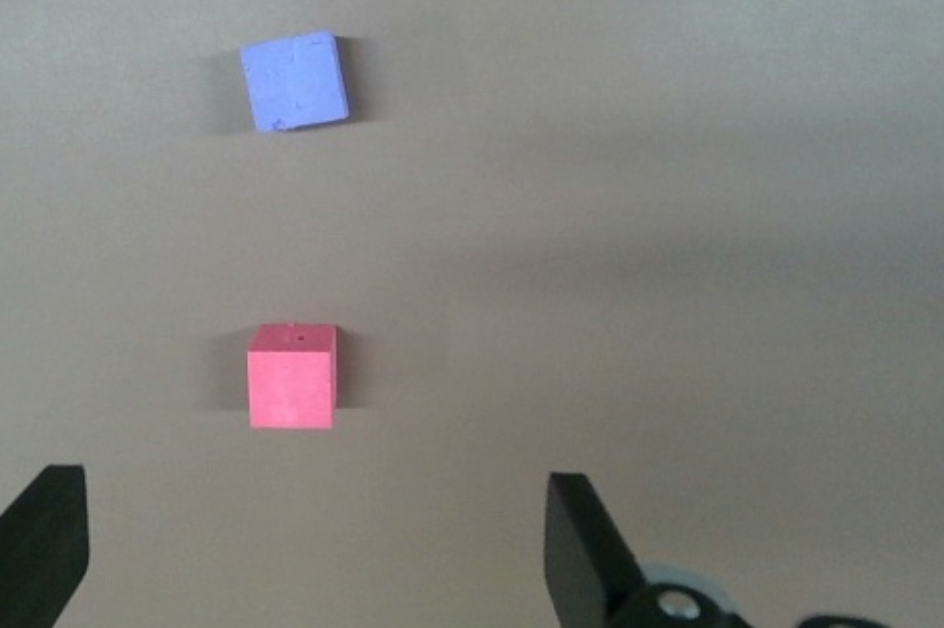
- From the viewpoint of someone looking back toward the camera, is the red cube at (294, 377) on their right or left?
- Right
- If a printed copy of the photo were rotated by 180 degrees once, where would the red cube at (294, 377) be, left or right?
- Right
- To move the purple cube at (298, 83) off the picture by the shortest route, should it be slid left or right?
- Left
